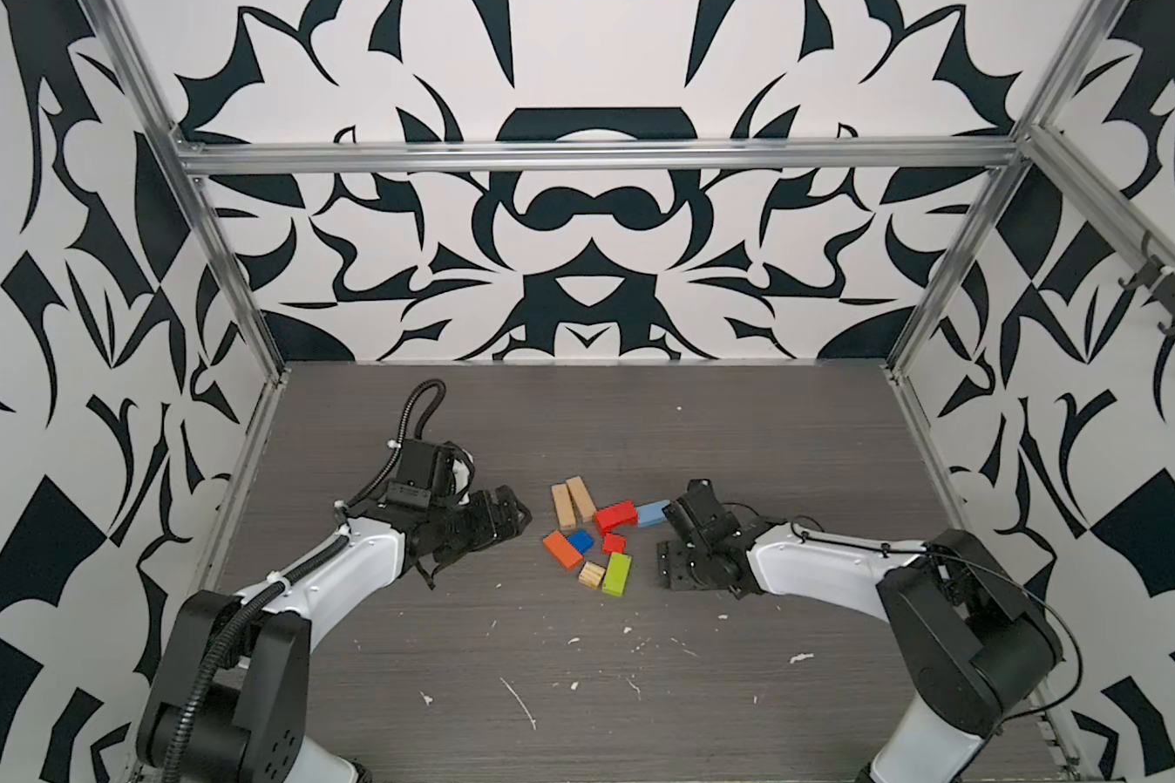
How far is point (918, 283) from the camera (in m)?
1.152
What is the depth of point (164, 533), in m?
0.957
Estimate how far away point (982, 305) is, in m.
1.047
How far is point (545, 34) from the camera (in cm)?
84.4
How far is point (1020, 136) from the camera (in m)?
0.927
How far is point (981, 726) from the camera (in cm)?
47.7
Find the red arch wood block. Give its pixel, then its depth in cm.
(618, 515), 99.9 cm
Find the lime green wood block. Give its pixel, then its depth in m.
(618, 568), 0.956 m
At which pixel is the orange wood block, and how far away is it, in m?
(554, 541), 0.995 m
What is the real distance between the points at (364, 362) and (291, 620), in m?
0.872
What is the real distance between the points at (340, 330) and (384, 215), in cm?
27.3
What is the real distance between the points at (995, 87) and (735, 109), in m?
0.350
